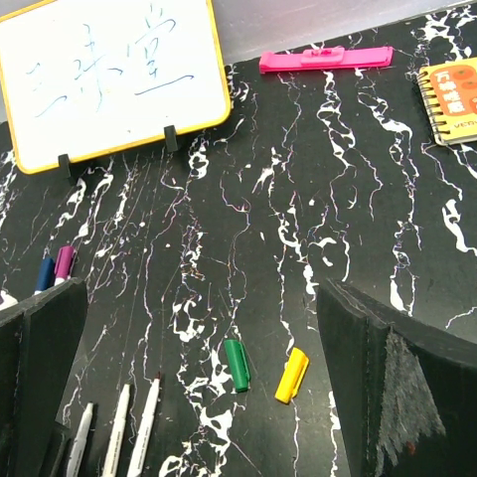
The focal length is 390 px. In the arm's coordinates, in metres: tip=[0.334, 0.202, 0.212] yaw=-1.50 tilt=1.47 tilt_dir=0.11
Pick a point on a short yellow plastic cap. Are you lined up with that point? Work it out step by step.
Short yellow plastic cap: at (292, 375)
Spot straight below the gripper: (292, 390)
Offset right in the picture ≈ 0.002 m
Offset up in the picture ≈ 0.011 m
Picture right, in the arm's axes = (cos(yaw), sin(yaw)) = (cos(-1.50), sin(-1.50)) = (0.071, -0.997)
Picture up, in the arm's axes = (-sin(yaw), cos(yaw)) = (0.997, 0.071)
Move = offset right · picture right + offset up · picture up = 0.002 · (0.071, -0.997) + 0.011 · (0.997, 0.071) = (0.011, -0.001) m
New position = tip + move = (0.334, 0.202) + (0.011, -0.001) = (0.345, 0.201) m
Length of the move = √(0.011² + (-0.001)²) = 0.011 m
Lined up (within 0.02 m)? 0.011 < 0.02, so yes
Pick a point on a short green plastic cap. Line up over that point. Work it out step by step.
Short green plastic cap: at (237, 364)
Spot straight below the gripper: (292, 390)
Offset right in the picture ≈ -0.042 m
Offset up in the picture ≈ 0.024 m
Picture right, in the arm's axes = (cos(yaw), sin(yaw)) = (cos(-1.50), sin(-1.50)) = (0.071, -0.997)
Picture up, in the arm's axes = (-sin(yaw), cos(yaw)) = (0.997, 0.071)
Move = offset right · picture right + offset up · picture up = -0.042 · (0.071, -0.997) + 0.024 · (0.997, 0.071) = (0.021, 0.044) m
New position = tip + move = (0.334, 0.202) + (0.021, 0.044) = (0.355, 0.246) m
Length of the move = √(0.021² + 0.044²) = 0.049 m
Lined up to begin with (within 0.02 m)? 0.049 ≥ 0.02, so no
